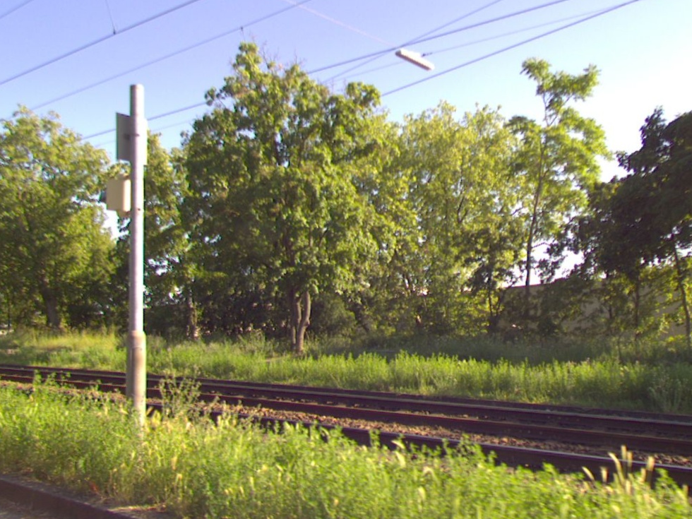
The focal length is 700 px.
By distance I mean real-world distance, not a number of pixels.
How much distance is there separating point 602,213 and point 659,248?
18.0 feet

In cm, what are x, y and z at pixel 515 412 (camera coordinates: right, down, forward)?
(279, 243, 1124)

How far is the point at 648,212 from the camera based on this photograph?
2222 centimetres

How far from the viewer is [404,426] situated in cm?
1127

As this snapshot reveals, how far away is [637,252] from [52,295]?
36.5 meters

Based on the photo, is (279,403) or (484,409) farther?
(279,403)

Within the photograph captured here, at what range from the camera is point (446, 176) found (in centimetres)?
4234

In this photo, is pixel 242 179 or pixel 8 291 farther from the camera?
pixel 8 291

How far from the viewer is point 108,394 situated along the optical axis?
57.3ft

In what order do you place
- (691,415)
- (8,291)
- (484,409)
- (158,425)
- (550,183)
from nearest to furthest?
(691,415)
(158,425)
(484,409)
(550,183)
(8,291)

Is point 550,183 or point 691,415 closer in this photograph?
point 691,415

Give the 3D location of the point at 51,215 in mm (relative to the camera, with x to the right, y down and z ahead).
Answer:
(-18035, -2592, 44885)

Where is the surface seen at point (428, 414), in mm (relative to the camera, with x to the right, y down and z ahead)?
(1451, 2617, 12078)

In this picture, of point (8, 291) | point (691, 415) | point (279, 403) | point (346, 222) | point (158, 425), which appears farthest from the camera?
point (8, 291)

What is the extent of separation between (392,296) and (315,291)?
12.3 metres

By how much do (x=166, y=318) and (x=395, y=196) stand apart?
625 inches

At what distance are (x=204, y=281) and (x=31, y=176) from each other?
23828 millimetres

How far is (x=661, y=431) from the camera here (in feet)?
31.2

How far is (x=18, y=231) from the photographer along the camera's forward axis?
4490cm

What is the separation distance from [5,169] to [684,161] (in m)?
38.9

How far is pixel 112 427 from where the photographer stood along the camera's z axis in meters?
11.5

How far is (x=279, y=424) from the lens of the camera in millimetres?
11378

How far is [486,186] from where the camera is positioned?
144ft
